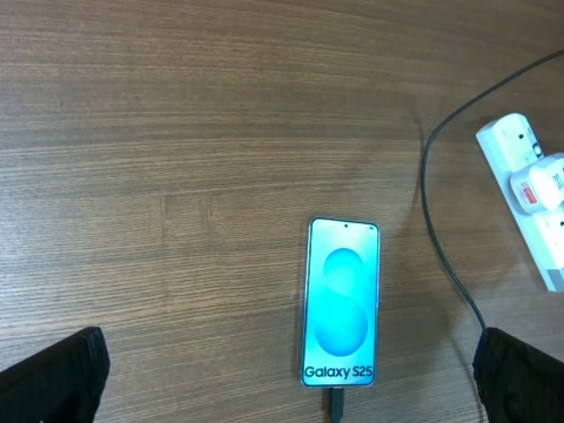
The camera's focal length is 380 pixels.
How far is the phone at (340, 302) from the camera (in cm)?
33.4
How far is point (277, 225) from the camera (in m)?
0.341
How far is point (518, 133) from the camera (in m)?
0.417
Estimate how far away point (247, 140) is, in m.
0.343
